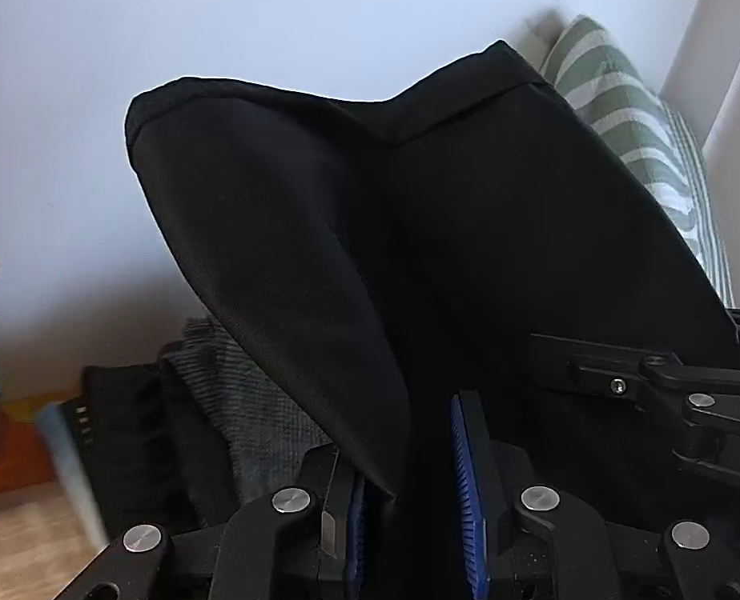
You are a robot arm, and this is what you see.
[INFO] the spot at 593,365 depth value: 14.1cm
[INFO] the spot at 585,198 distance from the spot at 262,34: 20.4cm
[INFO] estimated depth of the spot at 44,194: 22.3cm
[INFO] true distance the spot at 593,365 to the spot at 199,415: 18.4cm
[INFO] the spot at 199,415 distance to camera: 23.4cm
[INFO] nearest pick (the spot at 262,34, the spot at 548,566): The spot at 548,566
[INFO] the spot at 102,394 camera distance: 22.5cm
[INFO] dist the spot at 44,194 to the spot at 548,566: 27.6cm
